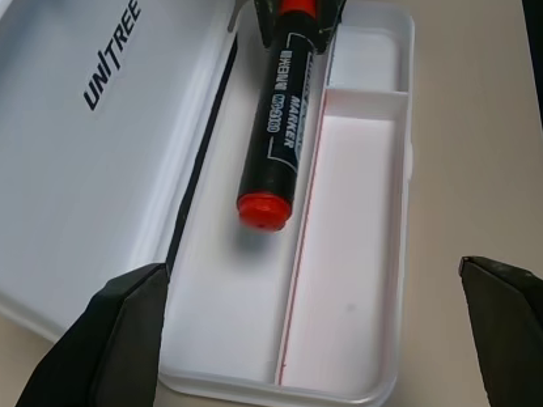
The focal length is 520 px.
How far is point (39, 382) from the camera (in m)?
0.081
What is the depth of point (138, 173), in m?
0.187
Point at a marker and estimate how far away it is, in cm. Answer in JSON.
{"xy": [268, 177], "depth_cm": 17.0}
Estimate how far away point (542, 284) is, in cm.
9.8
